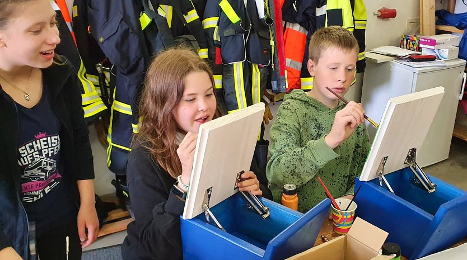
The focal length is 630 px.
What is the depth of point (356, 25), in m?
3.575
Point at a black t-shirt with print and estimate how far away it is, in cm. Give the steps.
Location: (42, 165)
Edges: (44, 84), (46, 229)
Span in the image = sqrt((46 - 44)**2 + (229 - 84)**2) = 145 px
True span ~ 44.0 cm
Distance = focal length * true span / span in the image = 630 * 44.0 / 145 = 191.2 cm
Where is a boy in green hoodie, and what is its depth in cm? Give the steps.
Location: (320, 125)
Edges: (304, 211), (340, 26)
Span in the image = sqrt((340 - 304)**2 + (211 - 26)**2) = 188 px
True span ~ 66.6 cm
Distance = focal length * true span / span in the image = 630 * 66.6 / 188 = 223.2 cm
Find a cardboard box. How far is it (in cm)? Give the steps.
Location: (439, 41)
Edges: (419, 43), (460, 39)
Span in the image = sqrt((460 - 419)**2 + (43 - 39)**2) = 41 px
True span ~ 24.5 cm
Distance = focal length * true span / span in the image = 630 * 24.5 / 41 = 376.5 cm
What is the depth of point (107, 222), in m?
3.300
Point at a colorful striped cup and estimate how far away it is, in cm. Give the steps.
Location: (343, 216)
Edges: (340, 234), (346, 198)
Span in the image = sqrt((346 - 340)**2 + (234 - 198)**2) = 36 px
True span ~ 10.2 cm
Distance = focal length * true span / span in the image = 630 * 10.2 / 36 = 178.5 cm
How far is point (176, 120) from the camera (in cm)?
197.8
